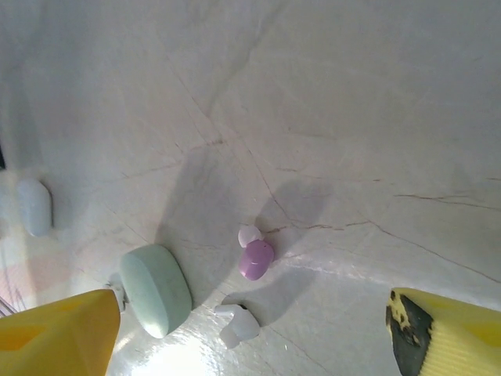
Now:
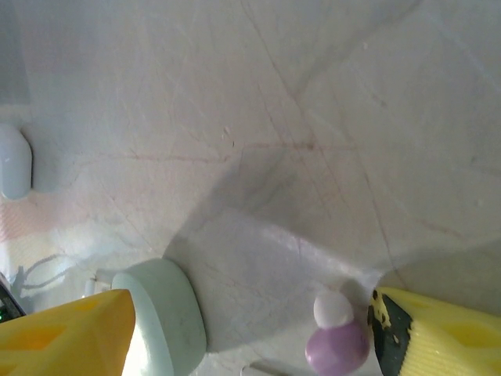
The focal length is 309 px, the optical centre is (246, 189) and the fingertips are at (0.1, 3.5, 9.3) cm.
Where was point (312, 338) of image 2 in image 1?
[242, 258]
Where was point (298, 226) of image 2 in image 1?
[225, 192]
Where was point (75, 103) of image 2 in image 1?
[81, 150]
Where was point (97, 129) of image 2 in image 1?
[98, 164]
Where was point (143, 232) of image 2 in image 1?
[138, 231]
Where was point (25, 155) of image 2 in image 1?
[46, 199]
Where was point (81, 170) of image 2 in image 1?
[90, 198]
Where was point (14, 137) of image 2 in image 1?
[36, 186]
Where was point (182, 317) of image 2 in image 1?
[168, 278]
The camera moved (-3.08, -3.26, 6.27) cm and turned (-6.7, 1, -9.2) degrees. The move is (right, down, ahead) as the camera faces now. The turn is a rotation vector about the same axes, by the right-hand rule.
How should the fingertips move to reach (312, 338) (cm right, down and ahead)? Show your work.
Match in image 1: (242, 258)
Lens distortion: small
Without the rotation = (242, 258) rotated by (6.7, -1, 9.2) degrees = (229, 219)
Parallax in y = 219 - 338 = -119 px
Pixels from centre = 219 - 189 = 30 px
Depth = (focal length × move down - pixels from centre × move ahead) / parallax = (309 × (-3.26) - 30 × 6.27) / (-119) = (-1007.34 - 188.1) / (-119) = -1195.44 / (-119) = 10.0 cm
Right of the camera = (x - centre x) × depth / focal length = (312 - 246) × 10.0 / 309 = 2.1 cm
Down from the camera = (y - centre y) × depth / focal length = (338 - 189) × 10.0 / 309 = 4.8 cm
Offset = (right, down, depth) - fingertips = (2.1, 4.8, 10.0) - (0.1, 3.5, 9.3) = (2.0, 1.3, 0.7) cm
Between the fingers? maybe
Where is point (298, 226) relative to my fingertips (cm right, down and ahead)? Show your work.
Match in image 1: (225, 192)
Lens distortion: small
Without the rotation = (225, 192) rotated by (6.7, -1, 9.2) degrees = (222, 152)
Parallax in x = 222 - 298 = -76 px
Pixels from centre = 222 - 246 = -24 px
Depth = (focal length × move right - pixels from centre × move ahead) / parallax = (309 × (-3.08) - (-24) × 6.27) / (-76) = (-951.72 - (-150.48)) / (-76) = -801.24 / (-76) = 10.5 cm
Right of the camera = (x - centre x) × depth / focal length = (298 - 246) × 10.5 / 309 = 1.8 cm
Down from the camera = (y - centre y) × depth / focal length = (226 - 189) × 10.5 / 309 = 1.3 cm
Offset = (right, down, depth) - fingertips = (1.8, 1.3, 10.5) - (0.1, 3.5, 9.3) = (1.7, -2.2, 1.2) cm
Between the fingers? no
